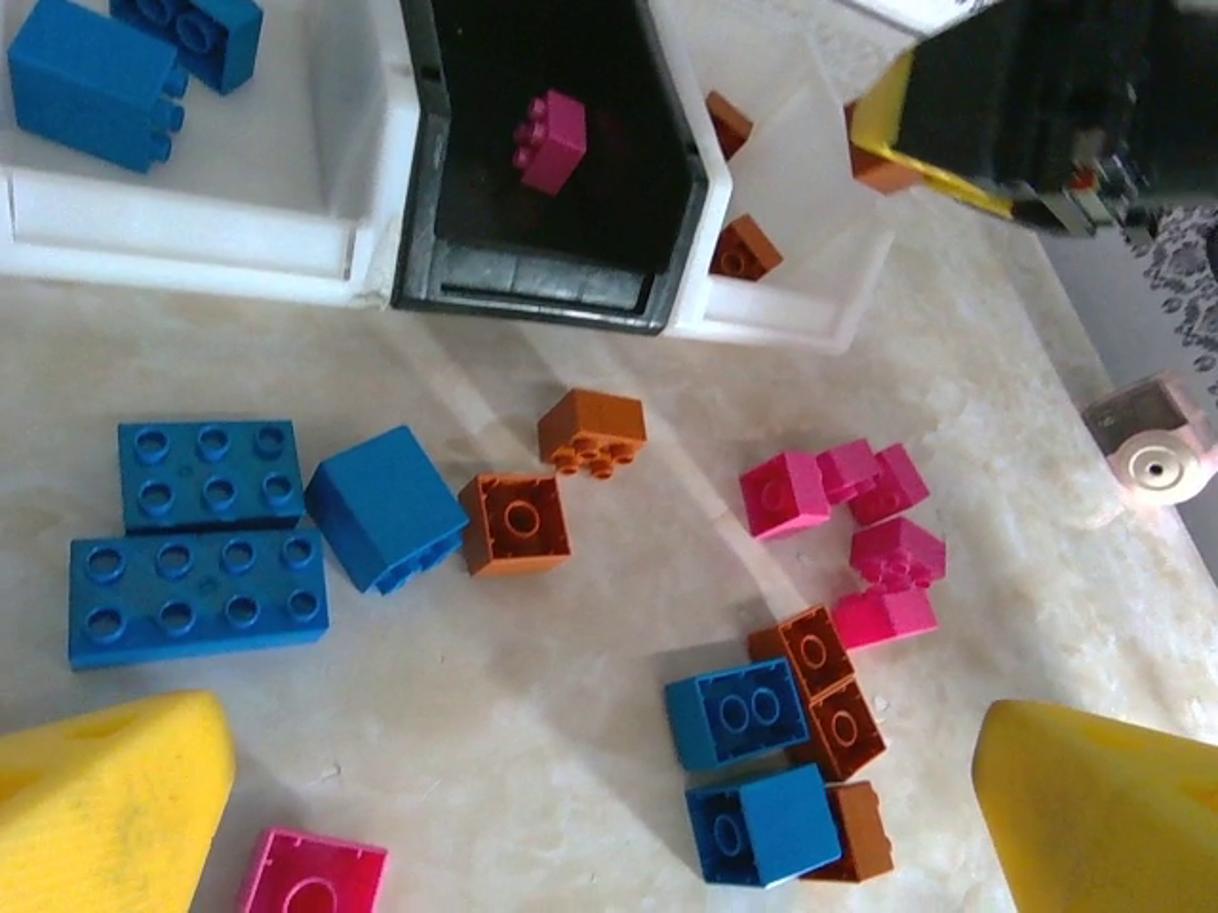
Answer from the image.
Which side of the blue brick located at x=149, y=598, left or right from the camera's view, is farther from the blue lego located at x=377, y=499 for a hand to reach in?
left
Turn the photo upside down with a half-turn. Is the blue brick located at x=149, y=598 then to the right or left of the blue lego located at x=377, y=499?
right
